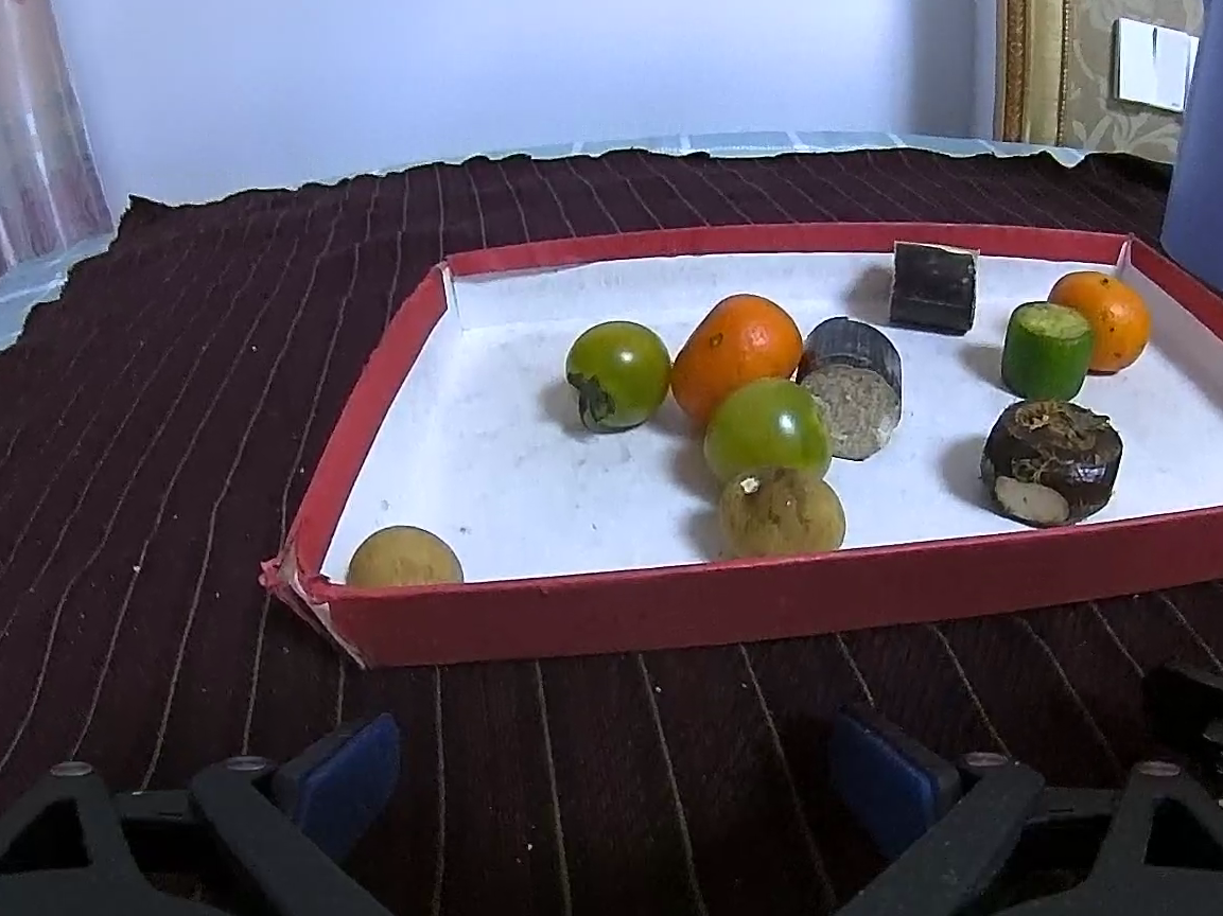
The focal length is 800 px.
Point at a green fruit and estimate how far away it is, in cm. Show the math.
Location: (615, 365)
Edges: (602, 324), (638, 424)
Size in pixels = √((638 − 602)² + (424 − 324)²) = 106 px
Physical size ≈ 3.4 cm
Distance = focal length × physical size ÷ size in pixels = 800 × 3.4 ÷ 106 = 25.7 cm
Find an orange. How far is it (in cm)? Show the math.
Location: (745, 340)
Edges: (671, 388), (790, 318)
Size in pixels = √((790 − 671)² + (388 − 318)²) = 138 px
Physical size ≈ 4.2 cm
Distance = focal length × physical size ÷ size in pixels = 800 × 4.2 ÷ 138 = 24.3 cm
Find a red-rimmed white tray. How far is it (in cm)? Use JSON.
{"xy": [580, 536], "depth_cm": 21.8}
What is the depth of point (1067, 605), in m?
0.181
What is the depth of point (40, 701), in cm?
17.9
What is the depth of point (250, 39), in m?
0.792
